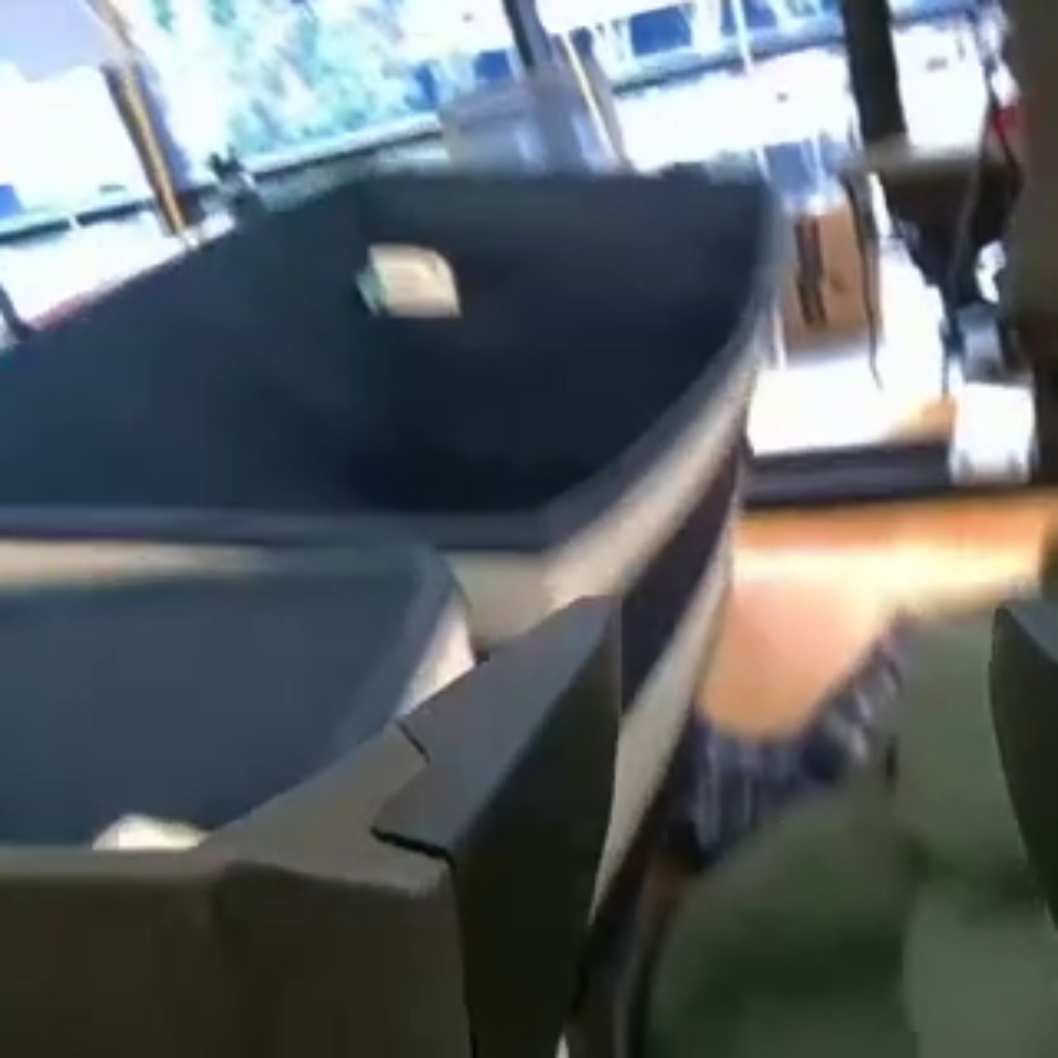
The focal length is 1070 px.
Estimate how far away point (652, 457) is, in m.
0.321
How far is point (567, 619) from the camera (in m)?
0.102
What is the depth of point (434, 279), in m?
0.629
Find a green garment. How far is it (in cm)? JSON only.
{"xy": [861, 943], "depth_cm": 26.3}
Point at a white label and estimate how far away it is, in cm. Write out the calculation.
Location: (405, 282)
Endpoints: (362, 281), (451, 281)
Size in pixels = 451 - 362 = 89 px
True size: about 5.4 cm
Distance = focal length * true size / size in pixels = 1070 * 5.4 / 89 = 64.9 cm
